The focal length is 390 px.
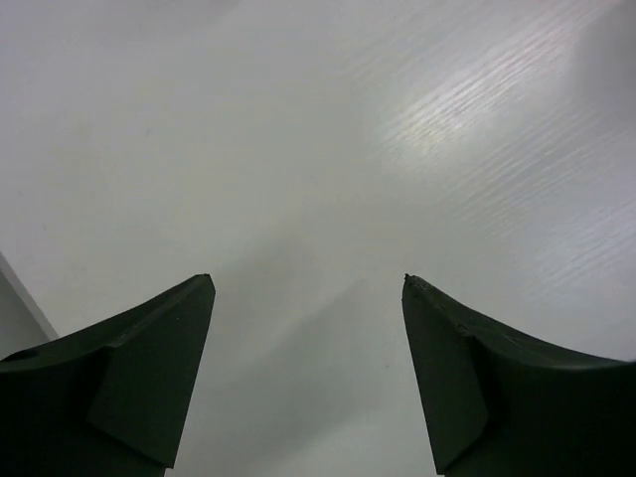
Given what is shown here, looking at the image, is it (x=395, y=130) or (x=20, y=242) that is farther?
(x=20, y=242)

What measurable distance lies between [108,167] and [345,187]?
0.492 feet

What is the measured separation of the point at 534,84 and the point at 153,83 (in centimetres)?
22.8

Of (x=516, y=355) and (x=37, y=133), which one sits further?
(x=37, y=133)

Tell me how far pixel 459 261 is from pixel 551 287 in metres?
0.06

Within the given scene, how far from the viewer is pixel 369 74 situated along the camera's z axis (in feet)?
0.75

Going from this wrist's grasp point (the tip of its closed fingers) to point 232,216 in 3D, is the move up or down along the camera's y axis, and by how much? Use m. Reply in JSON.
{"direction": "up", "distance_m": 0.033}

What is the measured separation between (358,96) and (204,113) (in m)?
0.09

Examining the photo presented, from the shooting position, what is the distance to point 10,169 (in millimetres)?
250

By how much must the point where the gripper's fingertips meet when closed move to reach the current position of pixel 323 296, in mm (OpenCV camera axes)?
(8, 17, 93)

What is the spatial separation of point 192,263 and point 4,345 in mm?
148

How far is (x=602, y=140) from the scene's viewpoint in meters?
0.22

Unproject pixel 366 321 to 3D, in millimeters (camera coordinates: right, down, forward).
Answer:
(28, 51, 242)

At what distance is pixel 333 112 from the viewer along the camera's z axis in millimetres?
233

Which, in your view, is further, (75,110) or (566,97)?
(75,110)

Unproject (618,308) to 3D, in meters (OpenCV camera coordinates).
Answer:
(0.178, 0.042, 0.231)

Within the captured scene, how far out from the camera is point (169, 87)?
0.782ft

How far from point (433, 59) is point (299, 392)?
21.9cm

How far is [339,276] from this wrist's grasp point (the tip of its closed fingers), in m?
0.09

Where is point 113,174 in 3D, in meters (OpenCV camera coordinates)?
(-0.132, -0.041, 0.245)

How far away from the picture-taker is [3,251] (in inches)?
10.00

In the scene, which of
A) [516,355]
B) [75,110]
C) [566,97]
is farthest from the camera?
[75,110]

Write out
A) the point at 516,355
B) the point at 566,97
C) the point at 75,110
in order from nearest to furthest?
1. the point at 516,355
2. the point at 566,97
3. the point at 75,110

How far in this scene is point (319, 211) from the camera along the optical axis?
0.781ft

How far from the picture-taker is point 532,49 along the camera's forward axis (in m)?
0.22

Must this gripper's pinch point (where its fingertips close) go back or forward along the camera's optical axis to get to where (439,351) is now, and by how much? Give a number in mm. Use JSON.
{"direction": "back", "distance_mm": 43}

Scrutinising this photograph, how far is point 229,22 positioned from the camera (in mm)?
233
